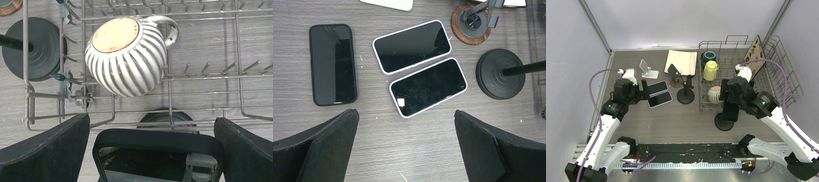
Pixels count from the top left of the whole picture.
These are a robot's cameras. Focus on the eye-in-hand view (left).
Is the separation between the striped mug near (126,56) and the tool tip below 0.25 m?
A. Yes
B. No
A. Yes
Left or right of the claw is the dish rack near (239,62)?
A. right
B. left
A. right
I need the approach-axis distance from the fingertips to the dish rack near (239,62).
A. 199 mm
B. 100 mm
A. 199 mm
